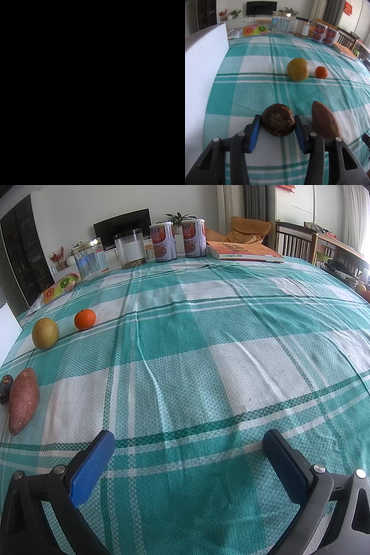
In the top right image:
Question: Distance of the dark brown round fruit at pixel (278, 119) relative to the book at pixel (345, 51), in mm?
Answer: Best guess: 604 millimeters.

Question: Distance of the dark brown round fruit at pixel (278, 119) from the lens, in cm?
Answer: Around 10.2 centimeters.

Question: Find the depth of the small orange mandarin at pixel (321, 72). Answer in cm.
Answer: It's about 19.5 centimeters away.

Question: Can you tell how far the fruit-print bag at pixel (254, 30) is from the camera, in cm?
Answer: Depth: 31.4 centimeters.

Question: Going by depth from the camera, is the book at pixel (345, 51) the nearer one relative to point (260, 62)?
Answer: nope

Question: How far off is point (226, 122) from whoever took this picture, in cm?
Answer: I'd estimate 11.6 centimeters.

